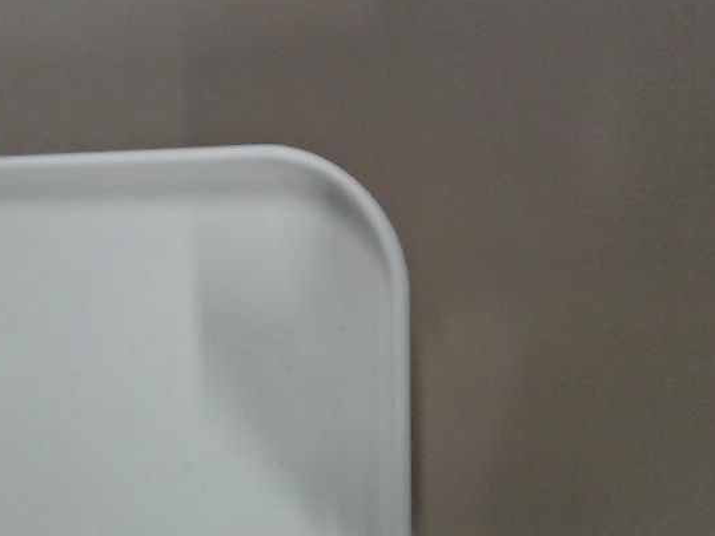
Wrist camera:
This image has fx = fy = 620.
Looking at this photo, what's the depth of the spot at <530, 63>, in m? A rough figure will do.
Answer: 0.24 m
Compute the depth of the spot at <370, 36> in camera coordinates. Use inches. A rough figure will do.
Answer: 10 in
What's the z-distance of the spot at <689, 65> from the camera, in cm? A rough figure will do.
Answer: 22 cm
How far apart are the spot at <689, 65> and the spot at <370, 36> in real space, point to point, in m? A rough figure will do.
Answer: 0.12 m
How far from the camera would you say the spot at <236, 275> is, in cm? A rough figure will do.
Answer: 22 cm
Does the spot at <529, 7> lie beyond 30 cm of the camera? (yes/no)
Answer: No
